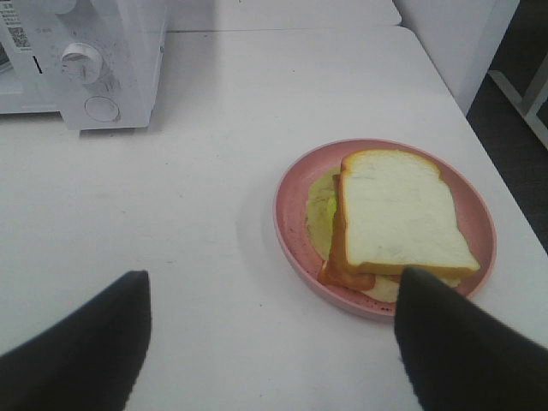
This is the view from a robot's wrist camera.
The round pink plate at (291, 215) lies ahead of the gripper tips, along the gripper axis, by 0.295 metres.
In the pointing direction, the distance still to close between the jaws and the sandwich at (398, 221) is 0.241 metres.
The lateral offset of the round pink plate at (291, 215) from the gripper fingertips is 0.024 metres right.
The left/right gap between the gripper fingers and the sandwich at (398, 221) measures 0.115 metres right.
